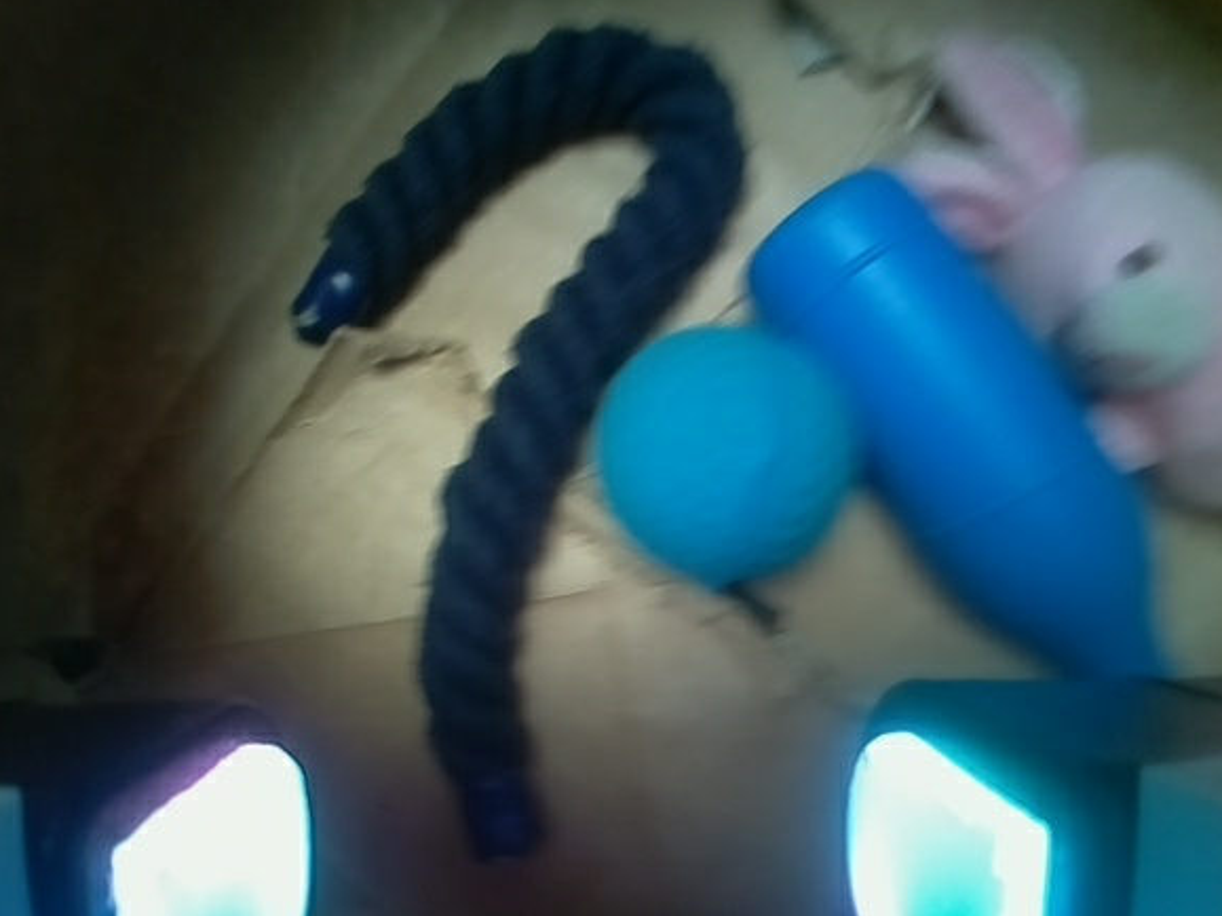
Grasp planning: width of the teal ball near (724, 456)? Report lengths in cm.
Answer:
3.9 centimetres wide.
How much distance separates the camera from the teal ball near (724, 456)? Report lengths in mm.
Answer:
Its depth is about 100 millimetres.
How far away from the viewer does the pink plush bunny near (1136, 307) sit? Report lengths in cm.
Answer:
Around 9.9 centimetres.
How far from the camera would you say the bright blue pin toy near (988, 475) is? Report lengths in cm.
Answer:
It's roughly 10.3 centimetres from the lens.
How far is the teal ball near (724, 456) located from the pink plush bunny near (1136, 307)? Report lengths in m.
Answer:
They're about 0.069 metres apart.
